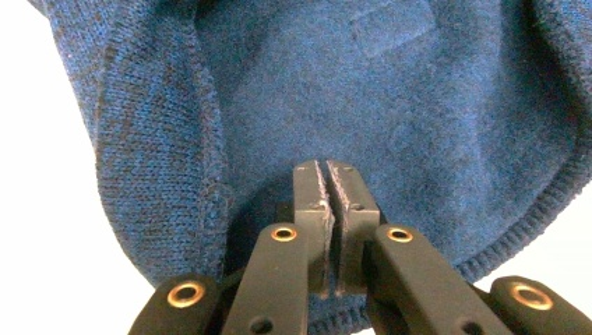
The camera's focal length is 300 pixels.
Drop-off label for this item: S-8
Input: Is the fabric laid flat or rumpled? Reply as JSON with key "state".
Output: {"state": "rumpled"}
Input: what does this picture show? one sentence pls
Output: A wrist-camera view of a dark gripper over a piece of blue knitwear on a white background.
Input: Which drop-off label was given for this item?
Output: The drop-off label is S-8.
Input: Can you estimate how far the knit at [391, 105] is from the spot at pixel [238, 16], in m? Number only.
Output: 0.074
Input: Please verify whether the lens is less than 0.2 meters from the knit at [391, 105].
Output: yes
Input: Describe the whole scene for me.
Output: A blue knitted fabric item, maybe a garment, lies loosely on a plain white surface. It has ribbed edging and a fold along the left. The dark gripper reaches in from the bottom with its fingers close together over the fabric.
